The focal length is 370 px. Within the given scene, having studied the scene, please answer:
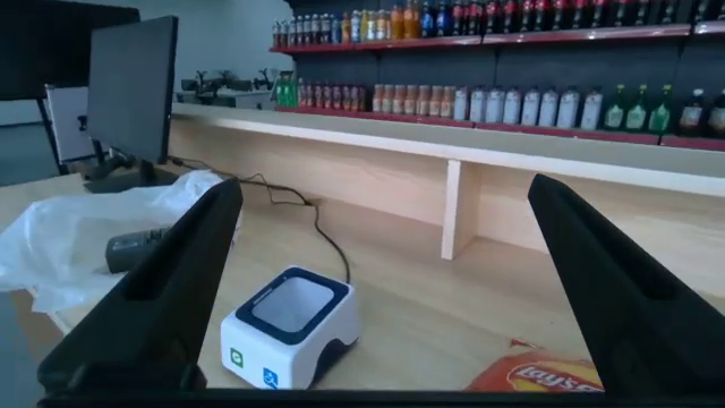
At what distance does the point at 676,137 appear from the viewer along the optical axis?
1443 mm

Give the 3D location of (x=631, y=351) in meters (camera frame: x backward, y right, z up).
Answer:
(-0.074, 0.055, -0.030)

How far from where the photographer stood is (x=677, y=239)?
1.492 feet

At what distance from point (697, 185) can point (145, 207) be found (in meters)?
0.761

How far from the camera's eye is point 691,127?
1.410 meters

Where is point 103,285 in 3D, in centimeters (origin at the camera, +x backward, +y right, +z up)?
(-51.2, -35.9, -11.5)

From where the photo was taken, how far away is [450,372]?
0.355 meters

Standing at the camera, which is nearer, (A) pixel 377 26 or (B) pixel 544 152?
(B) pixel 544 152

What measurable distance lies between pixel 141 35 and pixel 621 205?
37.66 inches

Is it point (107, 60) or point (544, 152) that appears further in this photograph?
point (107, 60)

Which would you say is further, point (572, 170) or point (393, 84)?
point (393, 84)

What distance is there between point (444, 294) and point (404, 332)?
0.091 metres

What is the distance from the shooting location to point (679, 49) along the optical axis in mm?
1483

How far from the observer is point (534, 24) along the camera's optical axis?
1.805 m

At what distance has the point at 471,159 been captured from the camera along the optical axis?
0.479 meters

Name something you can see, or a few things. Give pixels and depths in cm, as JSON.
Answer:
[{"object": "shopping bag", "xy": [68, 244], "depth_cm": 53.4}, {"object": "scanner", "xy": [289, 340], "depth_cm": 32.6}]

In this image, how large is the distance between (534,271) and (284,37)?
2467 mm

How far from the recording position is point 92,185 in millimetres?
982
